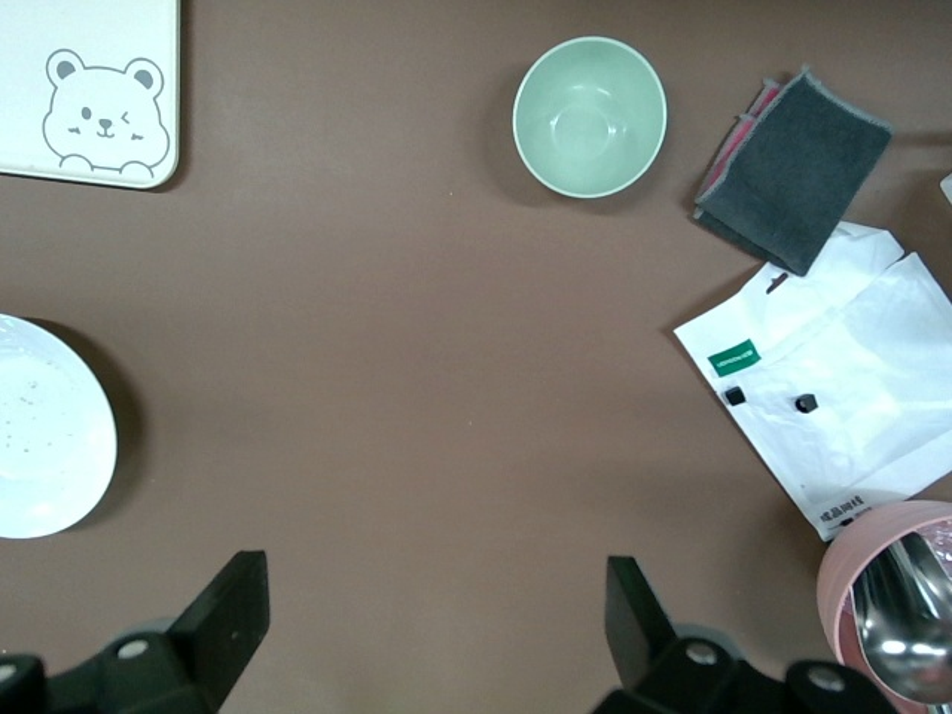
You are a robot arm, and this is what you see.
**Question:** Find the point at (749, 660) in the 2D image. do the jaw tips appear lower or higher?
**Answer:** Higher

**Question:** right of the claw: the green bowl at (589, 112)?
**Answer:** Yes

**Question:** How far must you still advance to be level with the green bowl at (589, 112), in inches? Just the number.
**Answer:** 14.0

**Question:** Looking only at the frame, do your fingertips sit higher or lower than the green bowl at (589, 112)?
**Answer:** Lower

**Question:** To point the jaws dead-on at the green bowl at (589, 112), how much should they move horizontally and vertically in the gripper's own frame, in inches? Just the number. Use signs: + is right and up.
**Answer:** (4.3, 9.1)

